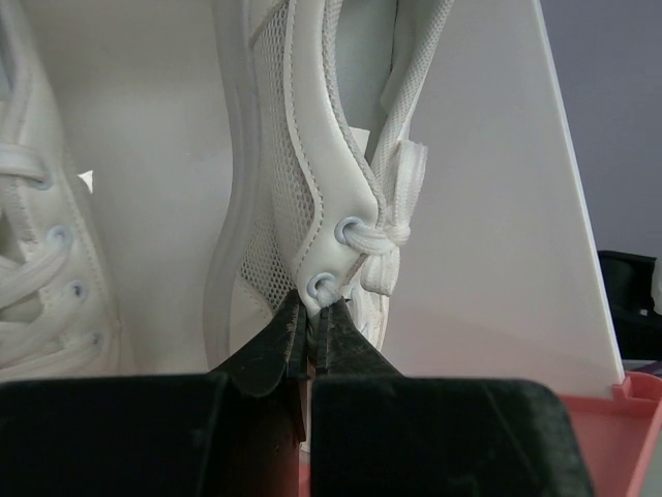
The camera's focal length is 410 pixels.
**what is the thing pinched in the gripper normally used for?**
wearing on your foot

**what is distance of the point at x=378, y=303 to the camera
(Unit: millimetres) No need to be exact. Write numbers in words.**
One hundred thirty-three millimetres

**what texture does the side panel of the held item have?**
a holey mesh weave

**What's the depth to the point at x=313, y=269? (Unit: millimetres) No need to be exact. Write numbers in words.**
One hundred twenty-one millimetres

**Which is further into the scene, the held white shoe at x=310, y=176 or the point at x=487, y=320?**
The point at x=487, y=320

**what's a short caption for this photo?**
gripper grabbing a white lace-up shoe

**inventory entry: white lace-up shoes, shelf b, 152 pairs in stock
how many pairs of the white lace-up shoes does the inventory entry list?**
it lists 152 pairs in stock.

